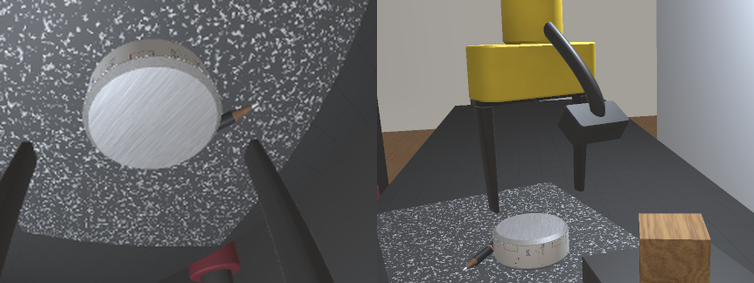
Could you estimate how far the can at [151, 104] is from the camera, in millimeters?
142 millimetres

which one closer to camera, pixel [214, 0] or pixel [54, 228]?
pixel [214, 0]

Which has more distance from the camera: pixel [77, 236] or pixel [74, 92]?
pixel [77, 236]

Which one is more distant from the lens: pixel [255, 66] or pixel [327, 130]?
pixel [327, 130]

So how far away from us is pixel [286, 153] in this picture, in millimeters?
252 millimetres

What's the spatial distance between pixel [54, 228] and the can at [151, 104], in millimeters?
243 millimetres

Between pixel [255, 66] and pixel [327, 130], how far is it, in millimeters?
124 millimetres

